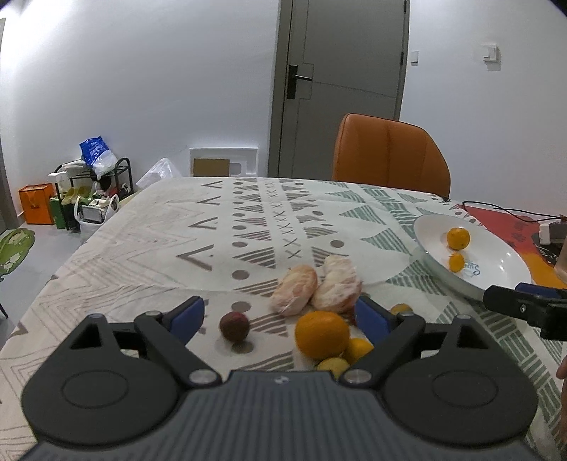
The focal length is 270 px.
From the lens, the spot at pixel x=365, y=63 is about 141.3 centimeters away.
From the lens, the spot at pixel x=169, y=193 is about 46.4 centimeters away.
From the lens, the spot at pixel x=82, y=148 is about 130.9 centimeters away.
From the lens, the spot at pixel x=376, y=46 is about 134.7 centimeters away.
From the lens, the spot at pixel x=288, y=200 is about 46.2 centimeters away.
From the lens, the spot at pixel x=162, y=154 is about 162.5 centimeters away.
